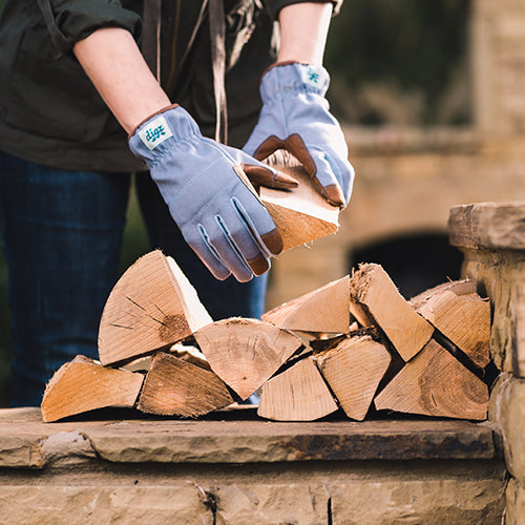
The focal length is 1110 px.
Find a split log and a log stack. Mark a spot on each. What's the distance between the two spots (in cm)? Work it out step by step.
Split log: pixel (148, 310), depth ≈ 131.9 cm
Log stack: pixel (285, 352), depth ≈ 131.9 cm
Difference across the image ≈ 17.0 cm
Depth difference = 131.9 - 131.9 = 0.0 cm
Distance = √(difference across the image² + depth difference²) = √(17.0² + 0.0²) = 17.0 cm
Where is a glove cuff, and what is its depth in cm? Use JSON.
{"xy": [161, 131], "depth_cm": 132.9}
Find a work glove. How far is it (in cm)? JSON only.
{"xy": [211, 193], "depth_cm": 129.8}
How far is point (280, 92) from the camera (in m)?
1.43
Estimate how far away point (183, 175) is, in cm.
131.6
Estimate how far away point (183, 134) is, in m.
1.34
